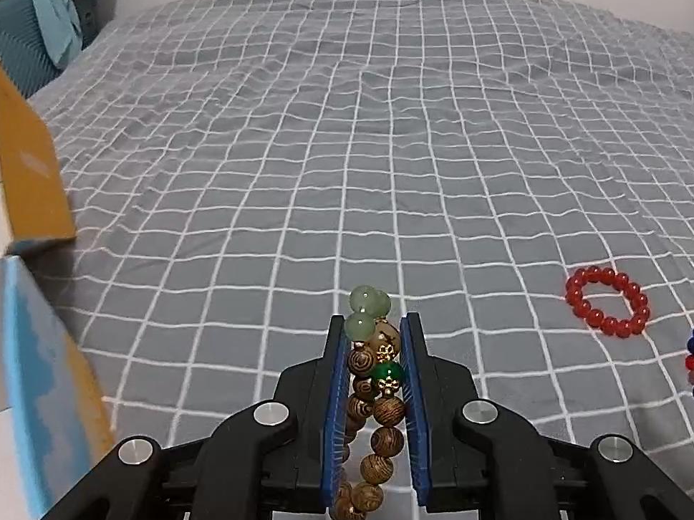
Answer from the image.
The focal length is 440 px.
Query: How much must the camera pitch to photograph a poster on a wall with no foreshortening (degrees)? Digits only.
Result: 42
